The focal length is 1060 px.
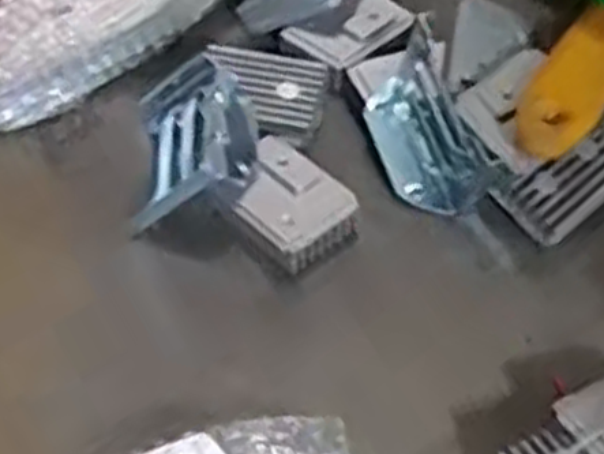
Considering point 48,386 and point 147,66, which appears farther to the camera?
point 147,66

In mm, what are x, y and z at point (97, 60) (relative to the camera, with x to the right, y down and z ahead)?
(-76, -62, 391)

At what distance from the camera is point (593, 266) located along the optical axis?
1.144ft

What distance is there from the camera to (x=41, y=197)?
0.366 m

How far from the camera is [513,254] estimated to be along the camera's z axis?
353mm

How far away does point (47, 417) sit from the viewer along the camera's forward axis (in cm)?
31.3

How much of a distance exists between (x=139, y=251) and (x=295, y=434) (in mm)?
88

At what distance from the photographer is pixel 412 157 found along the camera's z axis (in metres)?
0.368

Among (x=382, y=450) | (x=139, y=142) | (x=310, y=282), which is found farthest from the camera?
(x=139, y=142)

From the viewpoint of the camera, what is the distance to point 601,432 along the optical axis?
284 millimetres

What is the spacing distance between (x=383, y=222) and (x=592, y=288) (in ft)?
0.235

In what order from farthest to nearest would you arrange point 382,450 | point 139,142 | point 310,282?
point 139,142 → point 310,282 → point 382,450

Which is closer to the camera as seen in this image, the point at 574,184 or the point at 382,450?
the point at 382,450

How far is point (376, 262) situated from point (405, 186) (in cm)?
3.2

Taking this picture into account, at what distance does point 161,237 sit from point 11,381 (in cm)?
6.8

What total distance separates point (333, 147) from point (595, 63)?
0.094m

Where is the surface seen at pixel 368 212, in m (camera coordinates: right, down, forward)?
(0.023, -0.005, 0.362)

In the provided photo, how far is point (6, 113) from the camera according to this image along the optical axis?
0.380 metres

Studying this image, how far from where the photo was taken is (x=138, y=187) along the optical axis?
0.367 metres

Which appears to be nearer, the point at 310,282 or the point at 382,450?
the point at 382,450

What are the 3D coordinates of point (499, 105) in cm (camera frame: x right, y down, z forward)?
(6.5, -4.0, 34.7)

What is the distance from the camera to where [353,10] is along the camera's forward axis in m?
0.416

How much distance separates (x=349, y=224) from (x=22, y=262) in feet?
0.355
